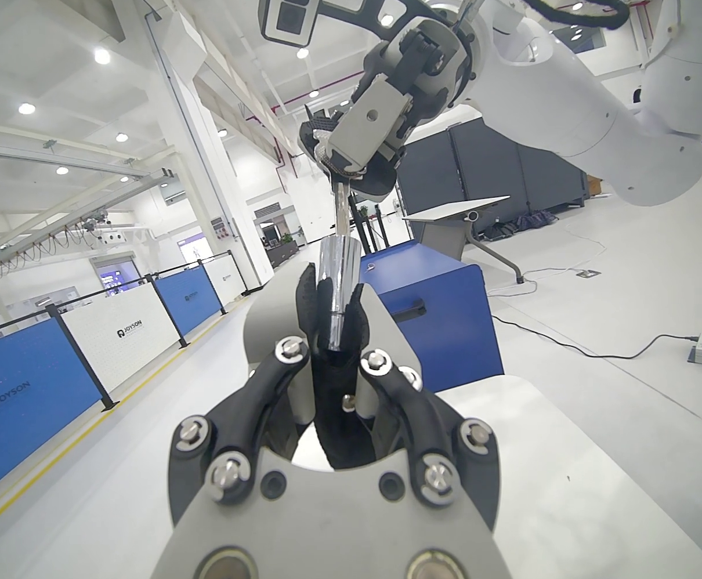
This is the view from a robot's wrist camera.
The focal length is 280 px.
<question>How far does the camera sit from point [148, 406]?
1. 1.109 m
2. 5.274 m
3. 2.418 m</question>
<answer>3</answer>
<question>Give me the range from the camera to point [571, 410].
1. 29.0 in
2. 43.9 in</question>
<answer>2</answer>
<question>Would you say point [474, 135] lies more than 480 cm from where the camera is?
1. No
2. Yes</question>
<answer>1</answer>
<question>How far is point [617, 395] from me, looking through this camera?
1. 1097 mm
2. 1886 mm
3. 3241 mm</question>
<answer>1</answer>
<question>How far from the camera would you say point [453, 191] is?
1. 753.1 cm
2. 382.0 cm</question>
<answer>2</answer>
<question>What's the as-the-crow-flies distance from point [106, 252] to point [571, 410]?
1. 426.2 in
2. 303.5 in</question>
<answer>2</answer>
